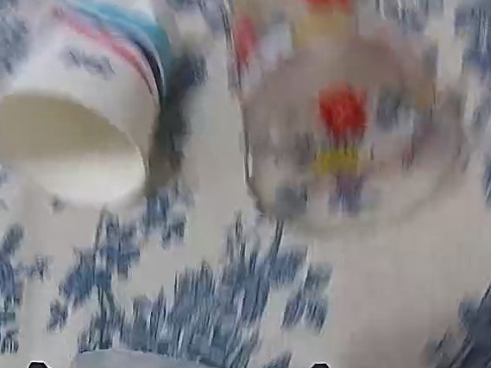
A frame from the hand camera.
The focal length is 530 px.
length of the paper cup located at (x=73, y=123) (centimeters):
9.2
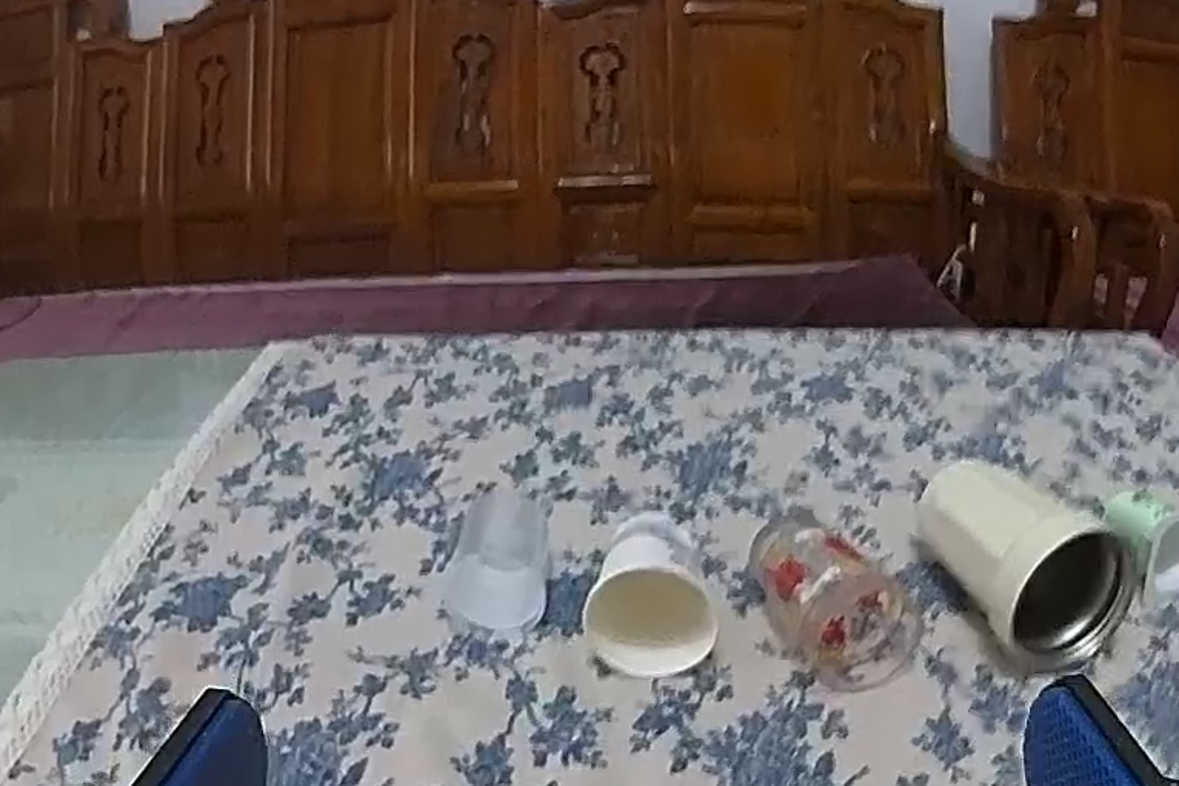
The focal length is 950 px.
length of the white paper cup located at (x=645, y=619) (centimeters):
9.2
